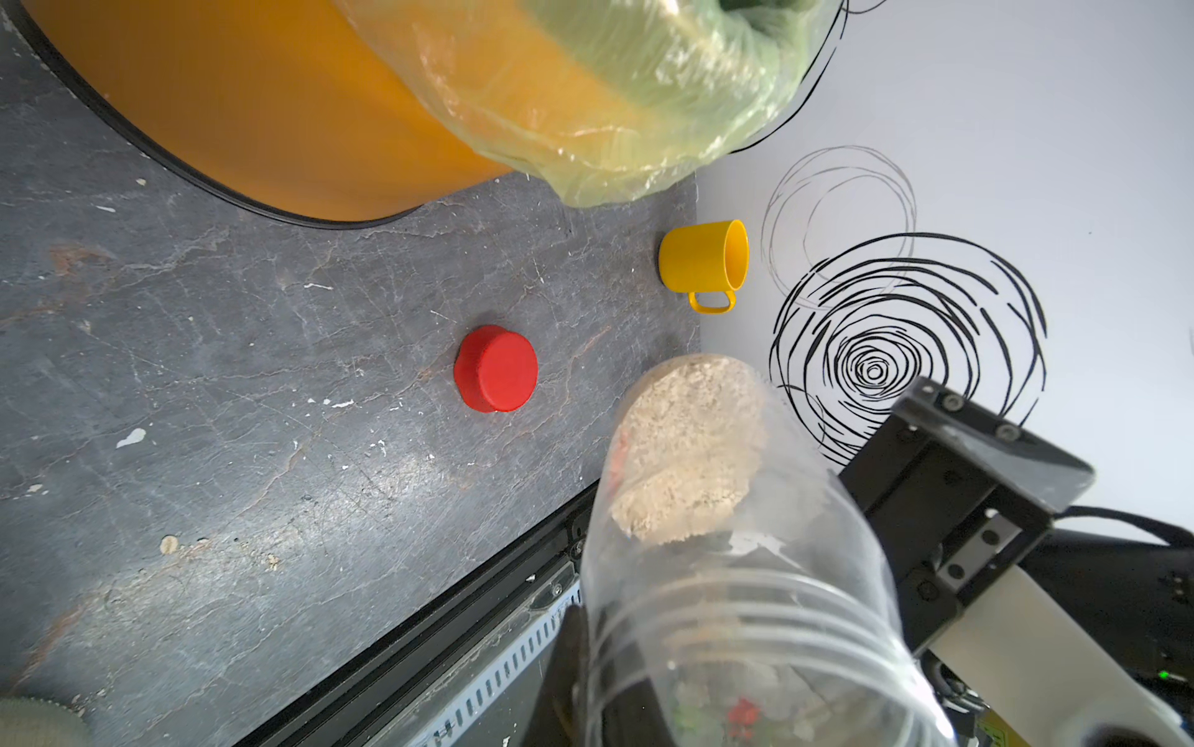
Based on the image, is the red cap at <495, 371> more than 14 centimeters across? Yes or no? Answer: no
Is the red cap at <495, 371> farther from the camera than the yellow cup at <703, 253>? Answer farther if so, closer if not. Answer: closer
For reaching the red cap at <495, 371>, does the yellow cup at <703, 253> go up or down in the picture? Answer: down
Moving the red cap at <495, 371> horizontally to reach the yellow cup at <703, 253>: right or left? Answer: right
